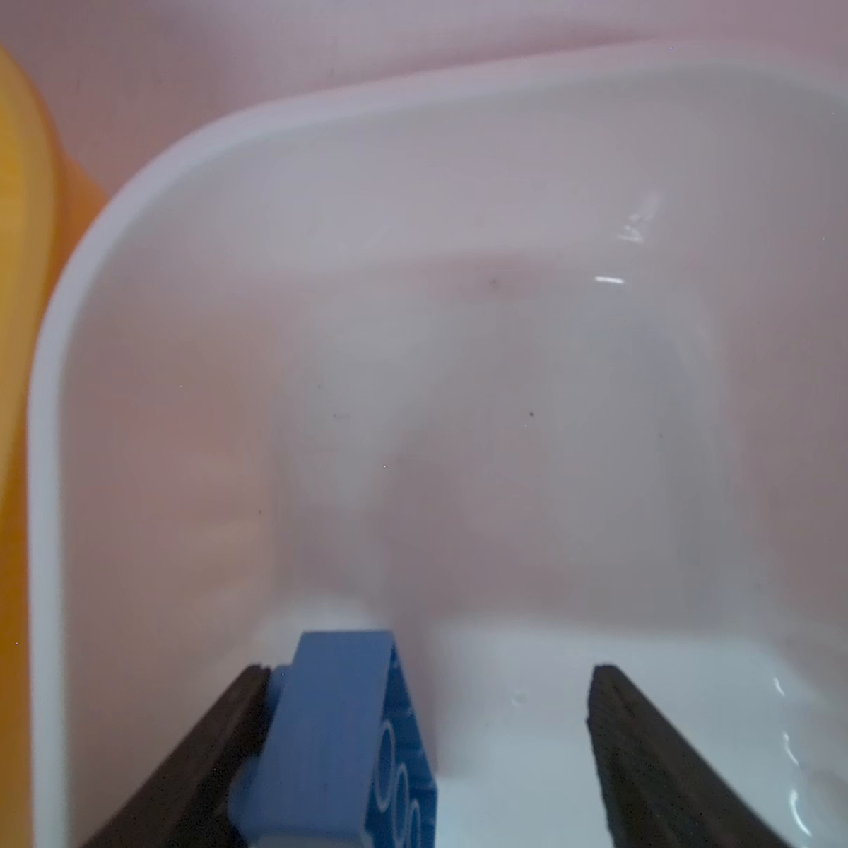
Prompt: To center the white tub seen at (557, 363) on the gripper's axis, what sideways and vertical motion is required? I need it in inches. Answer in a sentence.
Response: The gripper should go 1.6 inches to the right and 1.6 inches up.

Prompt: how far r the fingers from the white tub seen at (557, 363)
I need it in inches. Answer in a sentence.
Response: The distance from the fingertips to the white tub seen at (557, 363) is 3.5 inches.

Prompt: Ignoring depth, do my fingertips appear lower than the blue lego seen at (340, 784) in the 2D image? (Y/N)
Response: N.

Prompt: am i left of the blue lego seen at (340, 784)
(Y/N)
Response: N

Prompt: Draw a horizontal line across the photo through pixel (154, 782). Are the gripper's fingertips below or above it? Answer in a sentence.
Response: The gripper's fingertips appear above pixel (154, 782) in the photo.

